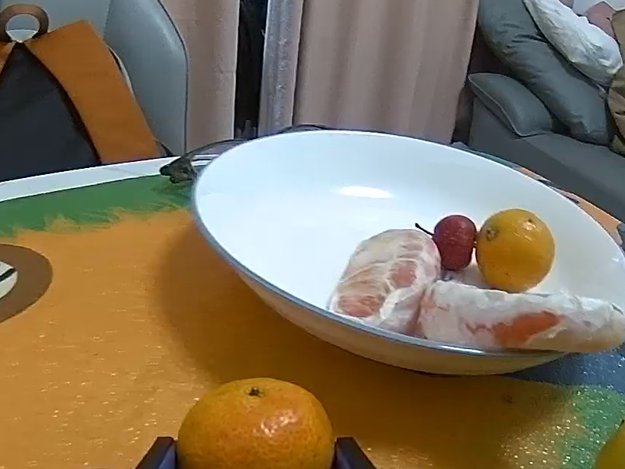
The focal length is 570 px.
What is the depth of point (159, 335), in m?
0.224
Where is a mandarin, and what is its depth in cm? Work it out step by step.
Pixel: (257, 452)
Edges: (180, 460), (334, 444)
Size in the image = sqrt((334 - 180)^2 + (460 - 444)^2) = 155 px
Physical size: about 4.0 cm
Distance from the camera = focal length * physical size / size in the image = 570 * 4.0 / 155 = 14.7 cm
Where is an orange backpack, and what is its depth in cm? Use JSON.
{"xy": [12, 105], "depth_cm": 52.7}
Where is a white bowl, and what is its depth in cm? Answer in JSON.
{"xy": [287, 204], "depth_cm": 28.3}
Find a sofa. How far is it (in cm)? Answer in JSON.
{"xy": [608, 143], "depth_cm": 162.2}
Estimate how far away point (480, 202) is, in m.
0.304
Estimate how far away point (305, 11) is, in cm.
140.0
